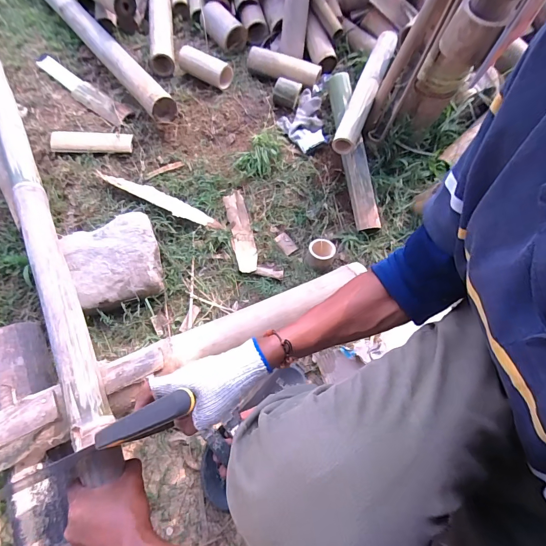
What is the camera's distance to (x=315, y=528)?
0.576ft

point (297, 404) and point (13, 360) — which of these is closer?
point (297, 404)

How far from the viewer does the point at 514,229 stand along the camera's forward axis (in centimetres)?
25.0

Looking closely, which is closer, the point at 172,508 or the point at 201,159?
the point at 172,508

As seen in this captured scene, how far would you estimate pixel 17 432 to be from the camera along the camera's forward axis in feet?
1.470

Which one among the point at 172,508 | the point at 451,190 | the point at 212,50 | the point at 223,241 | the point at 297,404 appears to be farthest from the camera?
the point at 212,50

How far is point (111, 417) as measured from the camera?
453mm

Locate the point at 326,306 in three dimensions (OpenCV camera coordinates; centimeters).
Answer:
(6.4, 4.3, 42.3)

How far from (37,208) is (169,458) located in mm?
536

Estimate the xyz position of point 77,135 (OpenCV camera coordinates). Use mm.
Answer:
(-494, -345, 811)

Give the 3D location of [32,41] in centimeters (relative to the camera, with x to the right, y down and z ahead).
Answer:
(-76.1, -72.8, 101.4)

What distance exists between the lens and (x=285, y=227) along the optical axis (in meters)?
0.839

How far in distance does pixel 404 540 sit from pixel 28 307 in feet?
2.713

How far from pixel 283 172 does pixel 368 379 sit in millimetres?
683

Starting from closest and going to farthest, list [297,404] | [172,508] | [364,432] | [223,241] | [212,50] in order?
[364,432] < [297,404] < [172,508] < [223,241] < [212,50]

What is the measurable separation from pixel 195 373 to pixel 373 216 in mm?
587

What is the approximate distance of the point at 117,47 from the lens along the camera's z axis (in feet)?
2.855

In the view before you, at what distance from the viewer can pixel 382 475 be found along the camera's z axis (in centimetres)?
19.0

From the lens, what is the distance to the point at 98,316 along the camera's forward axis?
2.327ft

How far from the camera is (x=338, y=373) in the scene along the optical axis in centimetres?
66.6

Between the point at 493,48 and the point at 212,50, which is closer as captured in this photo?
the point at 493,48

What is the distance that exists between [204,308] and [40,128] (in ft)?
2.099

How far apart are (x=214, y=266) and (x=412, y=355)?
22.08 inches
